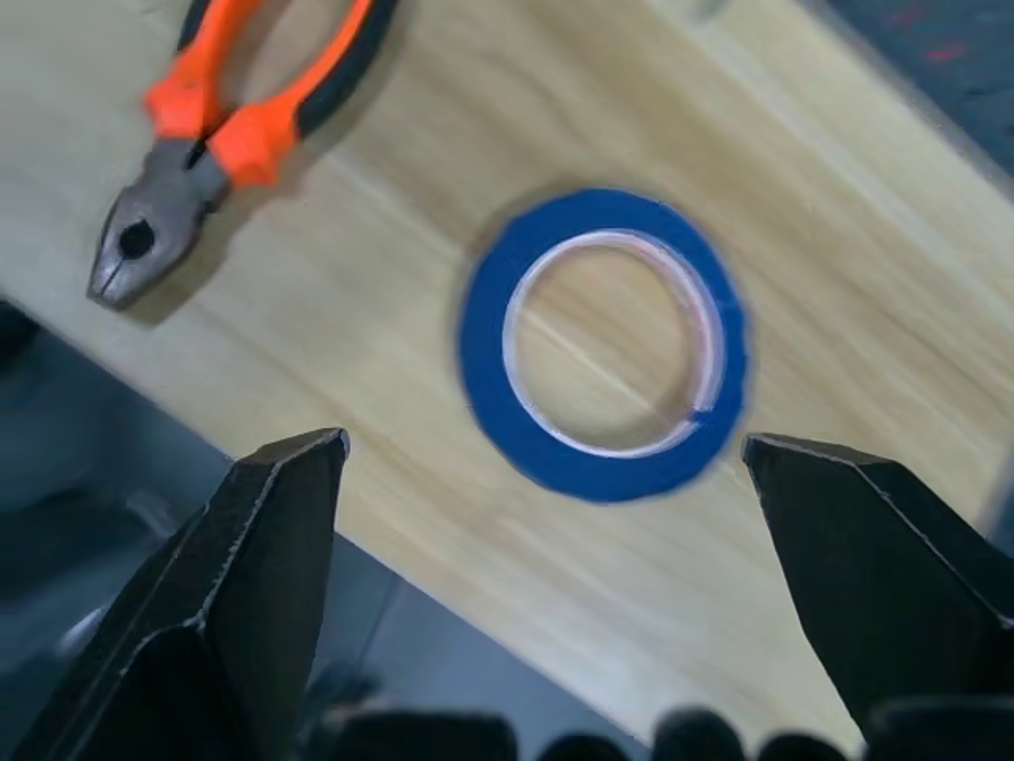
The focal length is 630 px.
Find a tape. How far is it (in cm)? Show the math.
Pixel: (484, 357)
Endpoints: (603, 189), (603, 501)
Apparent size = 501 - 189 = 312 px
True size: about 10.7 cm
Distance = focal length * true size / apparent size = 630 * 10.7 / 312 = 21.6 cm
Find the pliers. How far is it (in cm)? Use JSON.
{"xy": [222, 129], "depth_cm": 17.8}
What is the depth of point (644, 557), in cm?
21.5
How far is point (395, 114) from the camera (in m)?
0.20
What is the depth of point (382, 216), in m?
0.20
